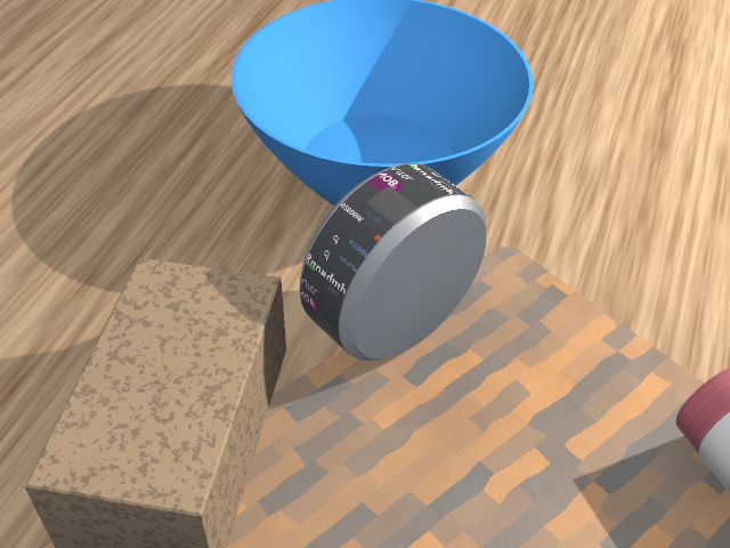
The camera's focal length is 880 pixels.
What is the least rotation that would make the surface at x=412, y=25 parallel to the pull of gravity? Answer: 24°
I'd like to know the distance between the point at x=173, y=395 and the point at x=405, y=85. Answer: 26.5 cm
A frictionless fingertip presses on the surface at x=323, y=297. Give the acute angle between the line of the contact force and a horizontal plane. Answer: 12°
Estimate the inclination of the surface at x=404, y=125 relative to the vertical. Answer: 89°
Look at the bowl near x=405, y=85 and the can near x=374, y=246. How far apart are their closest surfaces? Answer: 0.9 cm
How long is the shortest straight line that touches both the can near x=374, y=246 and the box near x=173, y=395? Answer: 0.8 cm
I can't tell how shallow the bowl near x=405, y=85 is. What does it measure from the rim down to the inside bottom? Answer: 5.8 cm
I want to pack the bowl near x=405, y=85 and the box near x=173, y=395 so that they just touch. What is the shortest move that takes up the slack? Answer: 6.5 cm
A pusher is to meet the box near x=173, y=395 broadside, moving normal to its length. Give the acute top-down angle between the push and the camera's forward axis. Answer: 80°
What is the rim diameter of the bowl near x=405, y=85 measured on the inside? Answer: 15.0 cm
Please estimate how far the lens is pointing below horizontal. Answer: 46°
